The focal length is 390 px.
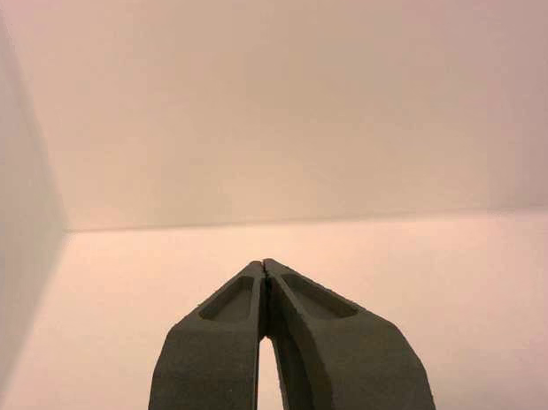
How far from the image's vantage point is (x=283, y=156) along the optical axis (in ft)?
2.052

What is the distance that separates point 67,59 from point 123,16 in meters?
0.099

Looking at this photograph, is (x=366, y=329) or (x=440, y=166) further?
(x=440, y=166)

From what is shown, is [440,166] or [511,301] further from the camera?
[440,166]

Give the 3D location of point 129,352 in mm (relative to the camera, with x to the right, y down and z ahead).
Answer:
(-192, 197, 491)

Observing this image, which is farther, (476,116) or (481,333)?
(476,116)

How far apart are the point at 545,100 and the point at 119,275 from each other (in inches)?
28.15

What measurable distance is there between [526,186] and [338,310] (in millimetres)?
772

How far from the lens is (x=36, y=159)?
55.3 cm

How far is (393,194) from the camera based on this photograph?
2.307ft

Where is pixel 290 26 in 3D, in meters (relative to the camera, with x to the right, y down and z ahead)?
(0.021, -0.233, 0.506)

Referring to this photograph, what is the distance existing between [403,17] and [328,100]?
0.457 feet

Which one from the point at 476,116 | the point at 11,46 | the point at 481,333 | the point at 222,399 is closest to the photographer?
the point at 222,399

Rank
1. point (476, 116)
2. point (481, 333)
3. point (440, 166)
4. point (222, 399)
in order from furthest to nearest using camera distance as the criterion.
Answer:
point (440, 166) > point (476, 116) > point (481, 333) > point (222, 399)

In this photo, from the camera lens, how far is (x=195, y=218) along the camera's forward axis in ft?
2.228

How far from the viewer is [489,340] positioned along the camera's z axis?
1.786ft

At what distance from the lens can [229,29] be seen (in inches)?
19.58

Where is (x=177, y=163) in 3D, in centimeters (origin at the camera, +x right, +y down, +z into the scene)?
(-15.5, -6.7, 60.6)

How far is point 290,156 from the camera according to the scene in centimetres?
62.7

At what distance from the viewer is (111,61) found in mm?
500

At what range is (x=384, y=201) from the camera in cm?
70.8

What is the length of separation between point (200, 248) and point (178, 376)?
587 millimetres

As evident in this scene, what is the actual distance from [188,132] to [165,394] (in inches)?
21.34
